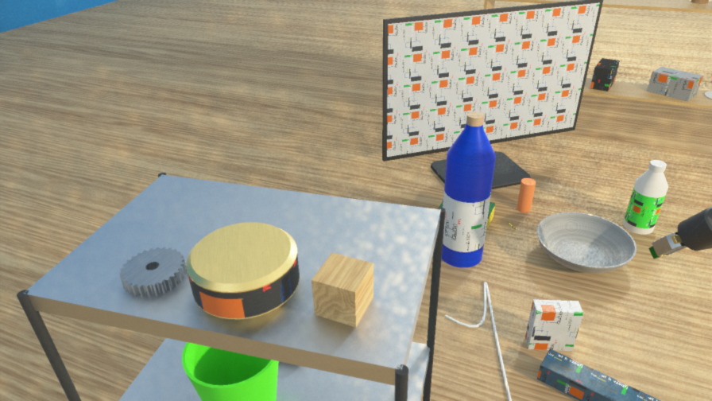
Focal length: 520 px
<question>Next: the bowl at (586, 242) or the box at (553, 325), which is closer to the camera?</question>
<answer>box</answer>
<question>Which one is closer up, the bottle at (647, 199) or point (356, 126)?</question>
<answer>bottle at (647, 199)</answer>
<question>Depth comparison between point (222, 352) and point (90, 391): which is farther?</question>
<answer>point (90, 391)</answer>
